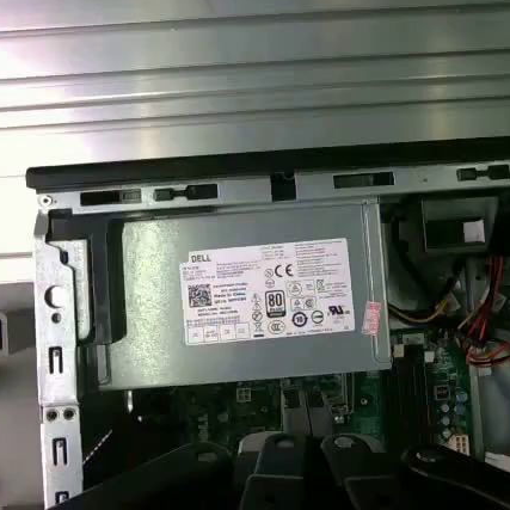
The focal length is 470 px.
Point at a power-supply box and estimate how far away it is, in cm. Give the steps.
Location: (250, 295)
Opposite edges: (124, 303), (384, 285)
Apparent span = sqrt((384 - 124)**2 + (303 - 285)**2) = 261 px
Real span ~ 11.9 cm
Depth = focal length * real span / apparent span = 470 * 11.9 / 261 = 21.4 cm
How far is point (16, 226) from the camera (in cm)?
37.3
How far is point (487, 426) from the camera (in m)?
0.363
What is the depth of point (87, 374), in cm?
20.6
